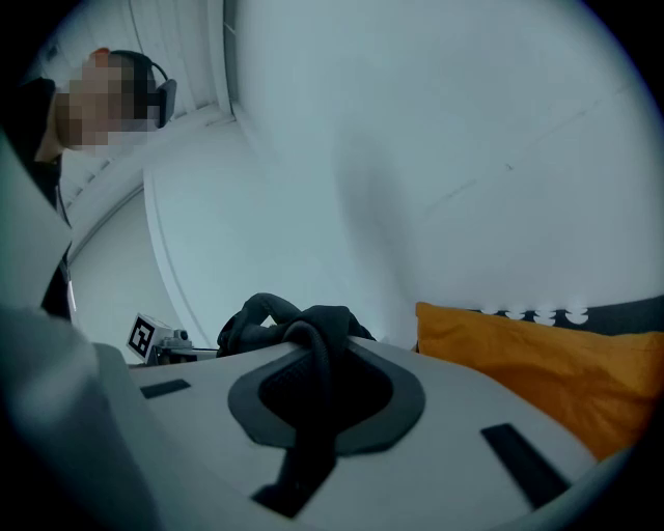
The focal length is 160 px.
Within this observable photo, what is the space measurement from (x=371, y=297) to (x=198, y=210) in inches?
47.37

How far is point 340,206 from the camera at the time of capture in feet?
1.959

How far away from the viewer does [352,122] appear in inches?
13.39

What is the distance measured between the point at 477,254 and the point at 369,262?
0.405 meters

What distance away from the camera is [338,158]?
46.4cm

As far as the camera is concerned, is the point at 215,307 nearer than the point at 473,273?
No

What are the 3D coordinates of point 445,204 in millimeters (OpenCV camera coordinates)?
(237, -120, 279)

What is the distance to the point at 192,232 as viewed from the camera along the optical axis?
799 millimetres

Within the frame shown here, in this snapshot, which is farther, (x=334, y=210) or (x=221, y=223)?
(x=221, y=223)

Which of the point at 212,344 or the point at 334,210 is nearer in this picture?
the point at 334,210

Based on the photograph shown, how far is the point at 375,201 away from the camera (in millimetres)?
449

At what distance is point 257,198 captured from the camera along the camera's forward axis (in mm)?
960

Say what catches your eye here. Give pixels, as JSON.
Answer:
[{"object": "orange cushion", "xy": [540, 362]}]

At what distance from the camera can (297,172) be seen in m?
0.719

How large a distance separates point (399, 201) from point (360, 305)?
2.162ft

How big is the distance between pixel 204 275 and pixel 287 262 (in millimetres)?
529

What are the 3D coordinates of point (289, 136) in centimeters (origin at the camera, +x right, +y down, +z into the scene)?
(-20.2, -59.1, 60.9)

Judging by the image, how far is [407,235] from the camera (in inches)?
16.35
